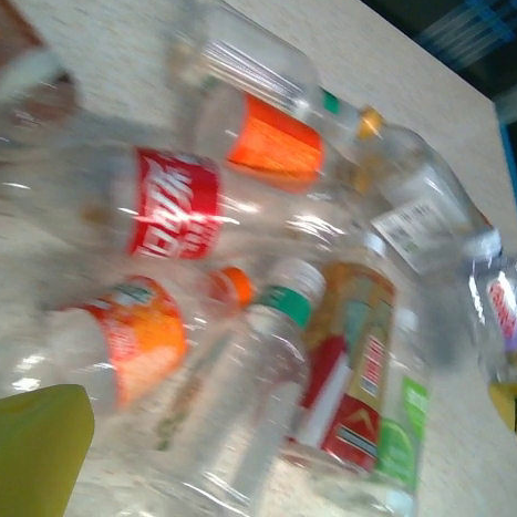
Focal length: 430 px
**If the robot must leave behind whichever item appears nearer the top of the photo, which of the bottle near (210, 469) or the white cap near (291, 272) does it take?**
The bottle.

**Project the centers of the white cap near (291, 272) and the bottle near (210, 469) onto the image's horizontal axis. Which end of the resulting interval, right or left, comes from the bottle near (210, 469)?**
Left.

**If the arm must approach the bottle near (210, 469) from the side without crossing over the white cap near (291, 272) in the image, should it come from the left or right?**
Left.

